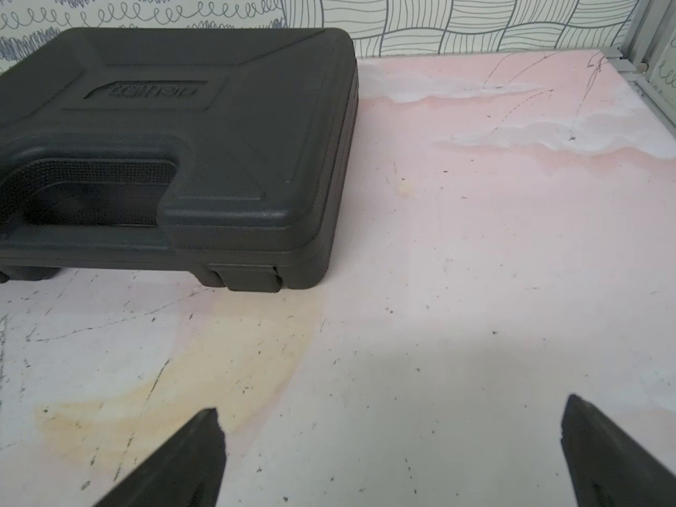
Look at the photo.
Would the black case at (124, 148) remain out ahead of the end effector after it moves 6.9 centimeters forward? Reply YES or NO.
YES.
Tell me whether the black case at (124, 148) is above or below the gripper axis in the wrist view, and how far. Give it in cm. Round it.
Up: 4 centimeters.
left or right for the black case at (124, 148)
Left.
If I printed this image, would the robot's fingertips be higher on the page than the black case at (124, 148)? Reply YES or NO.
NO.
